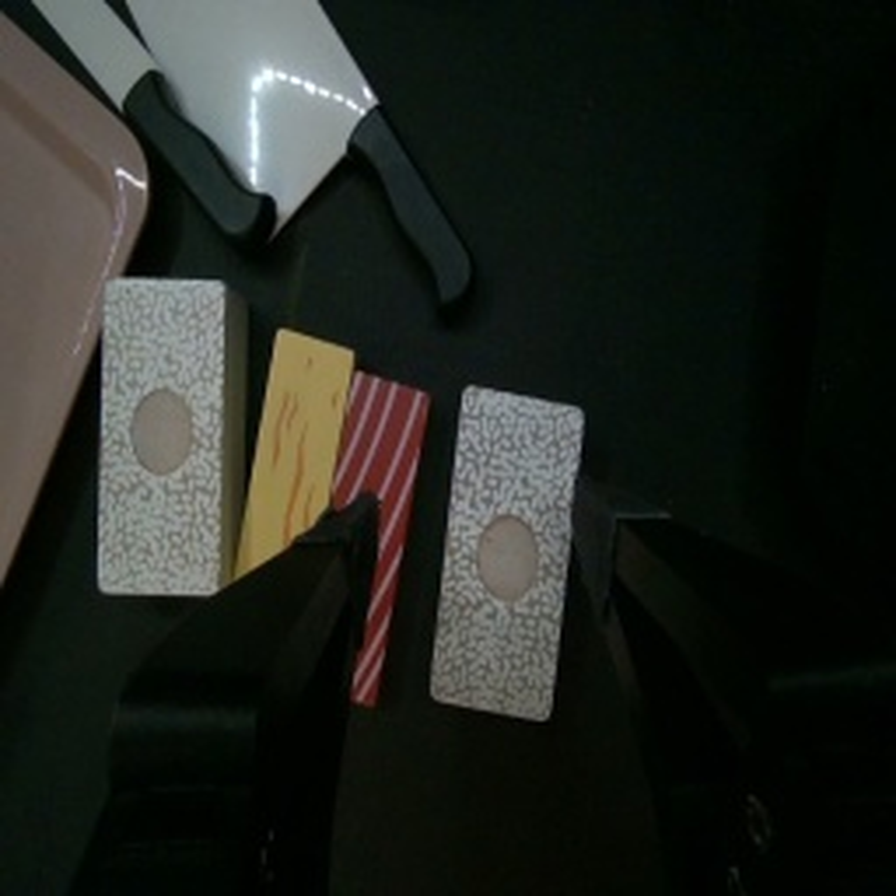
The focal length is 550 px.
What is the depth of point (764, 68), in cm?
18.3
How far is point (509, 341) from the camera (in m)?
0.183
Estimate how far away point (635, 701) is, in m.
0.113
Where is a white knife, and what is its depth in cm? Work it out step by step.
Position in the image: (103, 43)
Edge pixels: (135, 132), (170, 103)
Size in pixels = sqrt((170 - 135)^2 + (132 - 103)^2) = 45 px
True size ≈ 1.4 cm
Depth = focal length * true size / size in pixels = 550 * 1.4 / 45 = 17.1 cm
